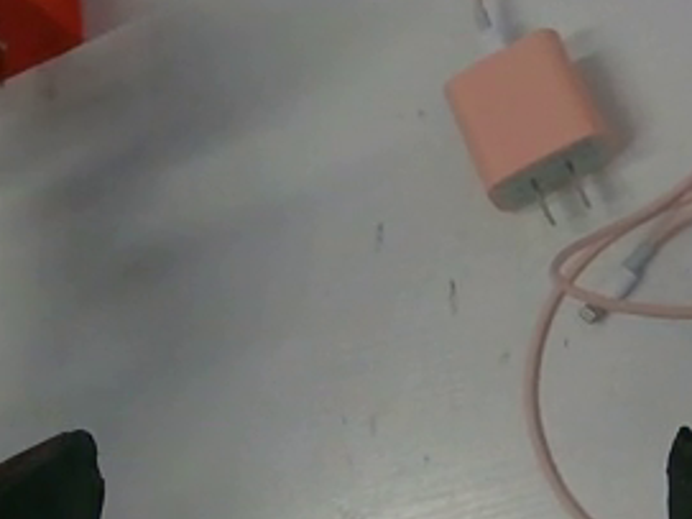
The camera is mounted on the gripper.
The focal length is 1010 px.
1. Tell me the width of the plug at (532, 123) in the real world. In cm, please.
4.1
